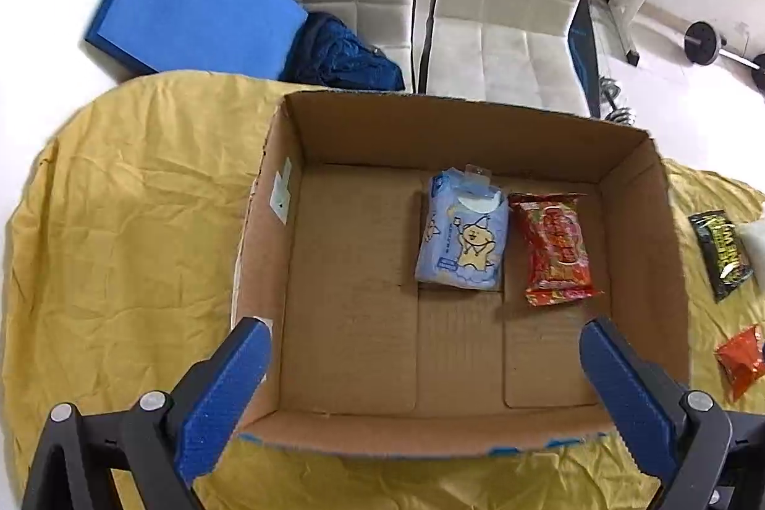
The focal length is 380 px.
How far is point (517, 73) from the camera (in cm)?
85.7
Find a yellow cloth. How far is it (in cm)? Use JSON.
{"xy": [125, 235], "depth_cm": 29.9}
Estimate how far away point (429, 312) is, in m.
0.318
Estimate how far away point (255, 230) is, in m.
0.242
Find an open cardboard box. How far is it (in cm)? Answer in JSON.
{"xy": [650, 222], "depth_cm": 29.7}
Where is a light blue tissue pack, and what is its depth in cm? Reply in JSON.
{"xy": [463, 237], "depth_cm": 31.4}
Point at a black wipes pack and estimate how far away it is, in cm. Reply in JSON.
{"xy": [720, 253], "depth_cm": 37.2}
